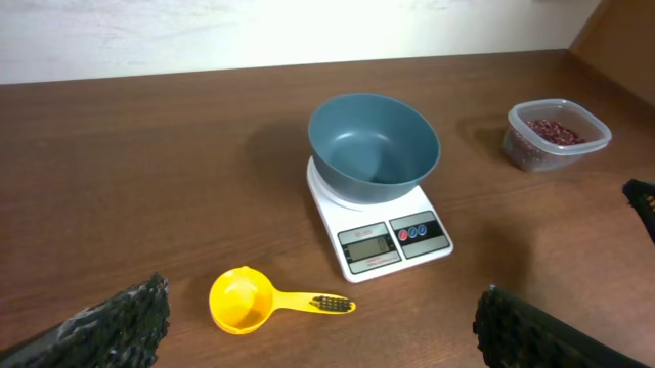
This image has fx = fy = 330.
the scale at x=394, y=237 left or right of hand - right
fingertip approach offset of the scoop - 196 millimeters
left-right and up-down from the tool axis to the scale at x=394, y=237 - 85 millimeters to the right / 174 millimeters down
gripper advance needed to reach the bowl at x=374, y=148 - 393 millimeters
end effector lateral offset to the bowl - 68 millimeters to the right
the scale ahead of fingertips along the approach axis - 279 millimeters
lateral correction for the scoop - left
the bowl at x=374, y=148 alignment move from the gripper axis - 68 millimeters to the right / 96 millimeters down
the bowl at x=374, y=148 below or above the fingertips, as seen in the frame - above
